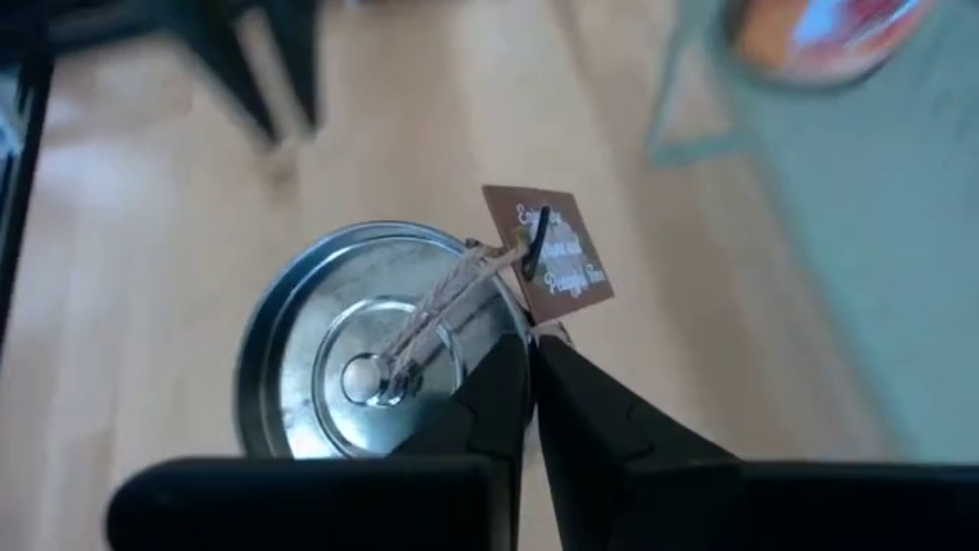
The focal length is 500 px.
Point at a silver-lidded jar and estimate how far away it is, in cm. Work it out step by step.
Position in the image: (314, 412)
Endpoints: (241, 437), (450, 268)
Apparent size = √((450 − 241)² + (437 − 268)²) = 269 px
Actual size ≈ 6.5 cm
Distance = focal length × actual size / apparent size = 500 × 6.5 / 269 = 12.1 cm
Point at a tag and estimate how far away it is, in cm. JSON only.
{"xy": [569, 285], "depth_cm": 12.4}
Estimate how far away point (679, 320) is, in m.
0.320
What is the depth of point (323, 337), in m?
0.125
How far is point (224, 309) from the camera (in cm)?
35.7
